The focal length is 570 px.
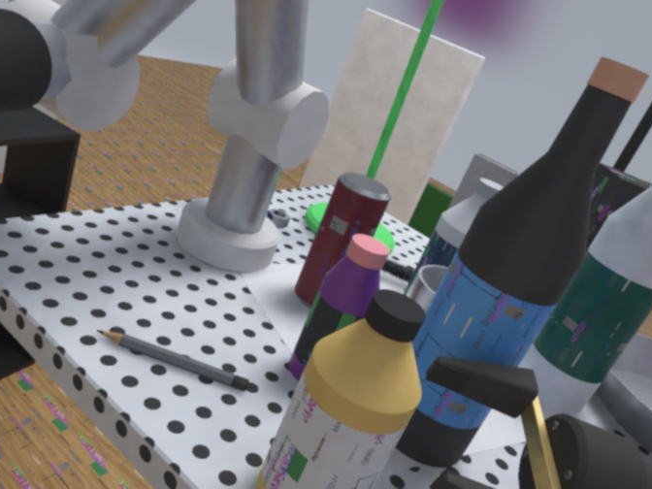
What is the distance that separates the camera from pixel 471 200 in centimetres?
58.8

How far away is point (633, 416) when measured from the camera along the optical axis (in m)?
0.564

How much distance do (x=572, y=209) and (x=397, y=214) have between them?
151.5 cm

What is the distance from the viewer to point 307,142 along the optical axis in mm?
557

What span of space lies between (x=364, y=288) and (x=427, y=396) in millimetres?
89

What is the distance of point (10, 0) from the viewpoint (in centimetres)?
219.7

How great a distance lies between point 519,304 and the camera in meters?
0.370

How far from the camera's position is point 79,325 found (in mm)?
426

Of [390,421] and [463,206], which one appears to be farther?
[463,206]

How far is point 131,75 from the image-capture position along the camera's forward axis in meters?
0.480

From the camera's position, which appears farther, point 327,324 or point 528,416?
point 327,324

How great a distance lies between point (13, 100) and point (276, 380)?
27.2cm

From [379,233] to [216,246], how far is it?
283 mm

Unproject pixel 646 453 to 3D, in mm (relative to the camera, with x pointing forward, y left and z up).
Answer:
(558, -313, -204)

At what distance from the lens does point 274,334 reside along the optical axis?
0.508 m

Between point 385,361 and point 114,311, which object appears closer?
point 385,361

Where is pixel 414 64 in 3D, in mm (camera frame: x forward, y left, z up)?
(644, -100, 202)
